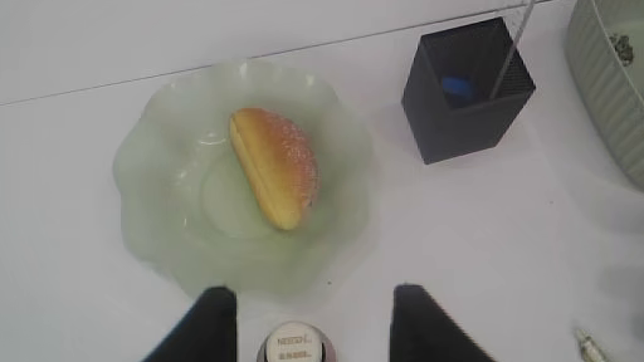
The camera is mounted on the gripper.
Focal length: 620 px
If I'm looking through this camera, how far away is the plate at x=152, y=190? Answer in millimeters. 527 mm.
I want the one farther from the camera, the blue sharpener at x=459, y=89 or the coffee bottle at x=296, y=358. The blue sharpener.
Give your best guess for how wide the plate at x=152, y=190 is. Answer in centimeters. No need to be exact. 21 cm.
